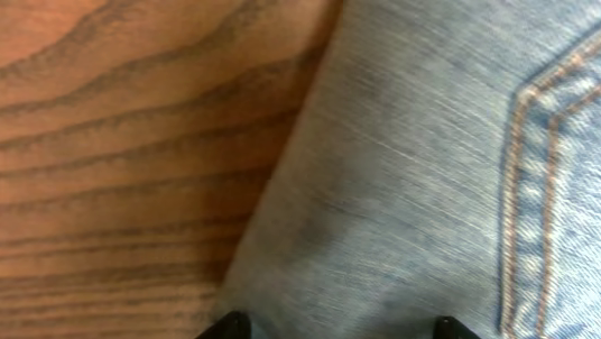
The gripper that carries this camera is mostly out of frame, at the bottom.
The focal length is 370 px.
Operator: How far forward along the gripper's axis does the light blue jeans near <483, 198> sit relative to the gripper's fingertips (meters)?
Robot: 0.017 m ahead.
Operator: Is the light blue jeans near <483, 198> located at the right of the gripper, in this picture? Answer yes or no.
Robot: Yes.
